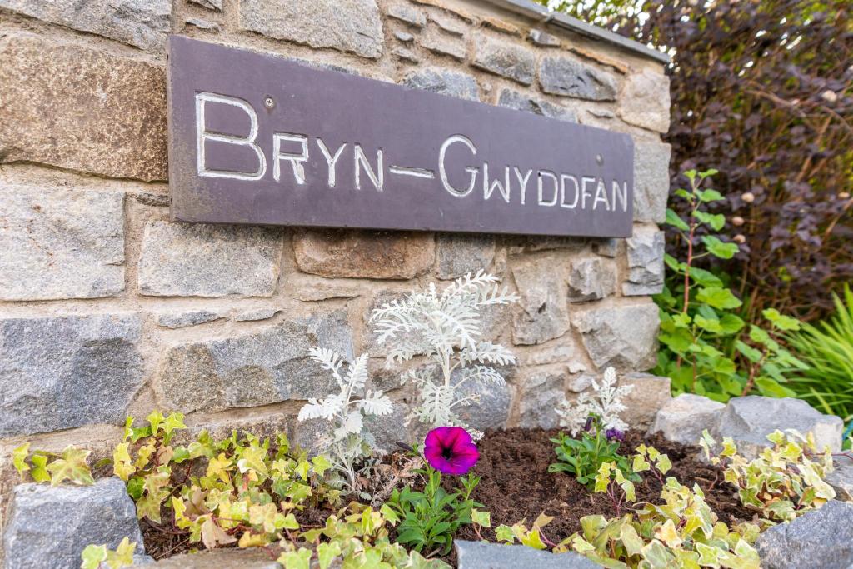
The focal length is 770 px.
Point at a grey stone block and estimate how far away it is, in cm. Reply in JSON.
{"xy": [252, 365], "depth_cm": 106.3}
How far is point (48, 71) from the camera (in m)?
0.911
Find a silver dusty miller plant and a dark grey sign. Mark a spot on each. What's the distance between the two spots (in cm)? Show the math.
Silver dusty miller plant: pixel (443, 342), depth ≈ 103.0 cm
Dark grey sign: pixel (380, 152), depth ≈ 111.6 cm
Offset across the image ≈ 28.4 cm
Depth offset = 111.6 - 103.0 = 8.6 cm
Total distance = sqrt(offset across the image^2 + depth offset^2) = sqrt(28.4^2 + 8.6^2) = 29.7 cm
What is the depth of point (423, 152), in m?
1.163
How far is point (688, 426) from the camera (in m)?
1.371
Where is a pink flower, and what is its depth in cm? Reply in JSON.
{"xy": [451, 451], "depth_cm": 95.7}
